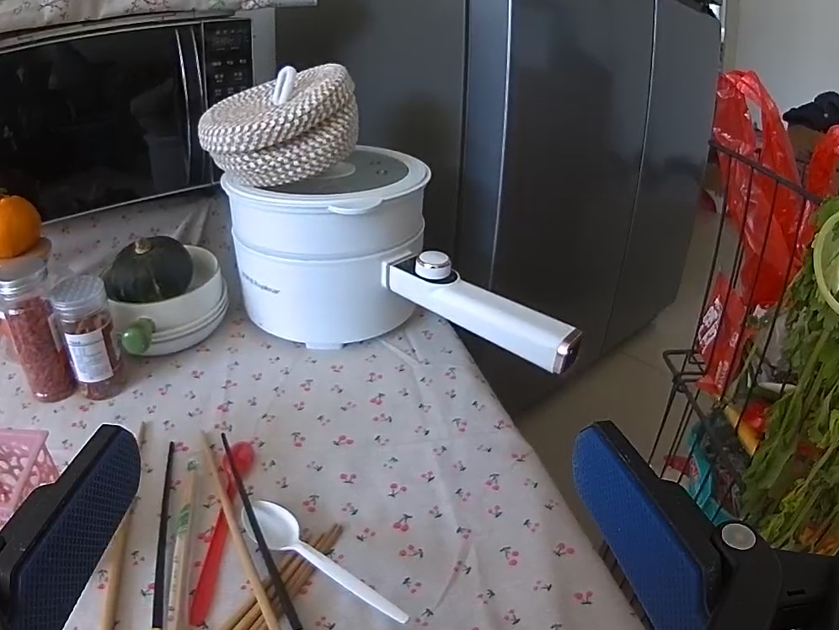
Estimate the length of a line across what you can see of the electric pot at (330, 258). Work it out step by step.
Physical size: about 20.0 cm
Opposite edges: (394, 328), (411, 156)
Size in pixels = sqrt((411 - 394)^2 + (328 - 156)^2) = 173 px
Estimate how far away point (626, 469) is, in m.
0.086
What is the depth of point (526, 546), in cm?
33.6
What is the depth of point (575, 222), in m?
0.746
